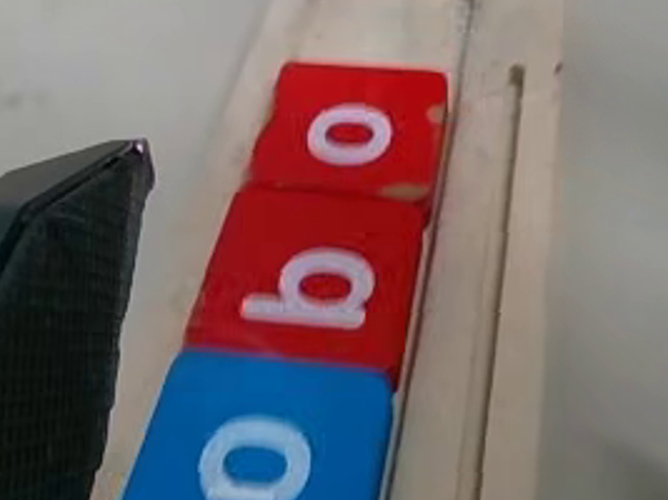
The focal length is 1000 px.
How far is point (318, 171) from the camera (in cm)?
15.4
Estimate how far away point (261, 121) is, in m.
0.171
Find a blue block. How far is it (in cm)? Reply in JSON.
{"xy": [251, 493], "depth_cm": 11.3}
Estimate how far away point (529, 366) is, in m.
0.135
